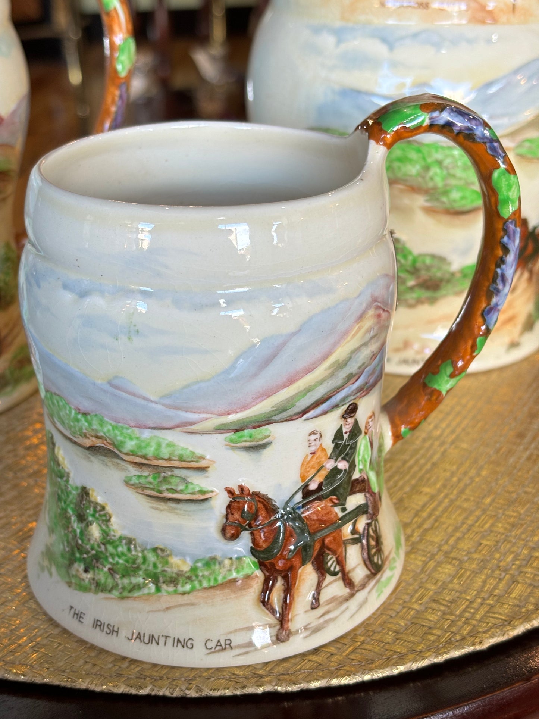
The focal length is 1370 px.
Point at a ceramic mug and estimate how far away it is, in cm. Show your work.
Position in the image: (231, 375)
Edges: (162, 660), (292, 129)
Span in pixels = √((292 - 162)² + (660 - 129)²) = 547 px
Real span ≈ 15.0 cm
Depth = focal length · real span / span in pixels = 1370 · 15.0 / 547 = 37.6 cm
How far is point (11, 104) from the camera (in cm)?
47.0
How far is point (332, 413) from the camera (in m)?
0.375
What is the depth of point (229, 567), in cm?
38.0
